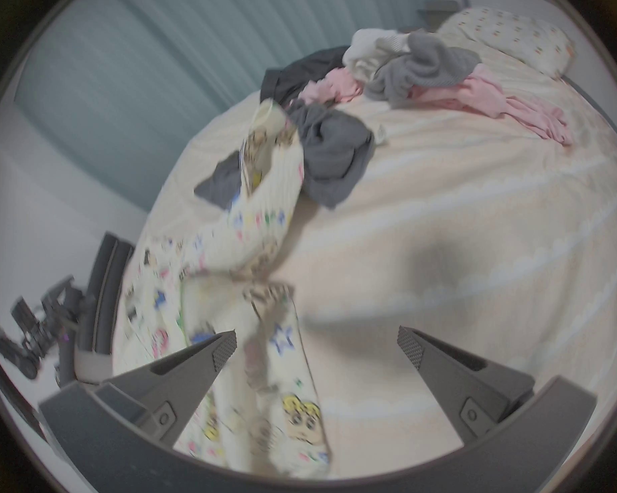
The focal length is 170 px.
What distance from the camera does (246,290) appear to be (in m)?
0.134

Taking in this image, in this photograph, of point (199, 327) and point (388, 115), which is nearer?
point (199, 327)

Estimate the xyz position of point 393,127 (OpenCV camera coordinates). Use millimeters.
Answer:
(118, -165, 196)

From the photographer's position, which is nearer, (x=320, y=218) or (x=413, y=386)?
(x=413, y=386)

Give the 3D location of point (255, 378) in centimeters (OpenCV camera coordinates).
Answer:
(-4.8, 11.8, 12.9)

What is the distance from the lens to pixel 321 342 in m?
0.129

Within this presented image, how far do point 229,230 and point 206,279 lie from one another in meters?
0.042

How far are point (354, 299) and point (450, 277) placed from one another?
7.8cm

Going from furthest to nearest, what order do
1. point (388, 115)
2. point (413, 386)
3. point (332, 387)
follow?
point (388, 115) > point (332, 387) > point (413, 386)

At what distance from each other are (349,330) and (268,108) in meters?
0.210

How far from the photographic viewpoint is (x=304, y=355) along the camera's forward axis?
13.0 cm

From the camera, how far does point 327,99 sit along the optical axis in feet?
0.878

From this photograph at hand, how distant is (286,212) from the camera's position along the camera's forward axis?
15.4 centimetres

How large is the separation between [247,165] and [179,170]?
79.3cm

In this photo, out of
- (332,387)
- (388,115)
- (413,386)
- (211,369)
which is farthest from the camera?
(388,115)

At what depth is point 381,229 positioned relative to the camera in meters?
0.146

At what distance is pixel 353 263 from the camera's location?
0.481ft

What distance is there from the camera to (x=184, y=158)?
2.361 feet

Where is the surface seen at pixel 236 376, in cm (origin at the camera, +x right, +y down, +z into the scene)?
(-6.8, 12.2, 13.3)

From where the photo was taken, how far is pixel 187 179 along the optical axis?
491 millimetres

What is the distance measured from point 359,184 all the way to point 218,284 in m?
0.170

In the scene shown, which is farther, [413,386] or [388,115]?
[388,115]

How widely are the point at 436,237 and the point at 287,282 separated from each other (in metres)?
0.139
